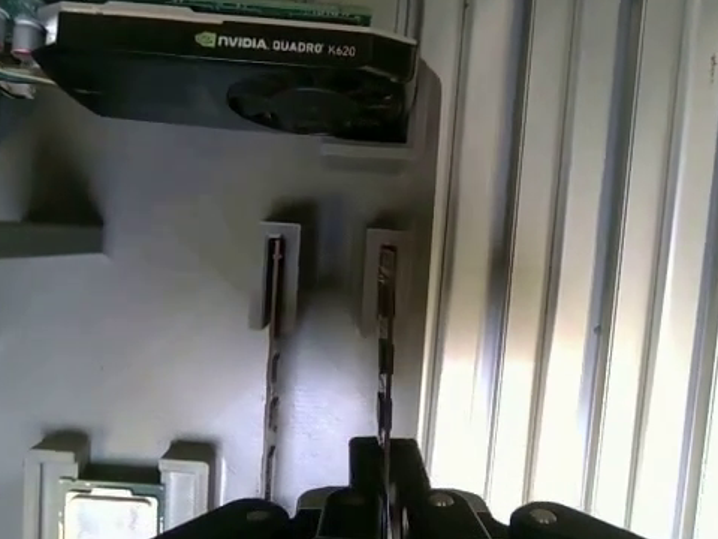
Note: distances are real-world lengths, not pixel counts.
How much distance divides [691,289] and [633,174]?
48 mm

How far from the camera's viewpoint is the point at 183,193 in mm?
207

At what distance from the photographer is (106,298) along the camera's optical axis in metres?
0.21

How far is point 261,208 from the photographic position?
208mm

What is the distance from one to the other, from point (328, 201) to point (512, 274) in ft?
0.23

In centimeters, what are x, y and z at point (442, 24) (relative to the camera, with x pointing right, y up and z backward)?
(2.9, 8.6, -20.9)

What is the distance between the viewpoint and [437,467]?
220 millimetres

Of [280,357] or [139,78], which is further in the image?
[280,357]

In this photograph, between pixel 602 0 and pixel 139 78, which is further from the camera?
pixel 602 0

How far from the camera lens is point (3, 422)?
0.692 ft

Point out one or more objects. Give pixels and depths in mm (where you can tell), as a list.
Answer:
- tray (163, 357): 211 mm
- graphics card (132, 80): 147 mm
- slatted table (612, 207): 216 mm
- outer ram (385, 342)

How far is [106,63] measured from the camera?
13.8 cm

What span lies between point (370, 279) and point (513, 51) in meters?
0.10

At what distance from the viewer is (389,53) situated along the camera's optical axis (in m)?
0.14

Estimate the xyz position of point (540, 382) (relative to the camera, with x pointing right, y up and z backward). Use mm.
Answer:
(67, -42, -220)

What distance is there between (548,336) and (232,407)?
4.66 inches

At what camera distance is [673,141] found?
0.21 metres

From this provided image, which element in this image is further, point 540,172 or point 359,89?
point 540,172
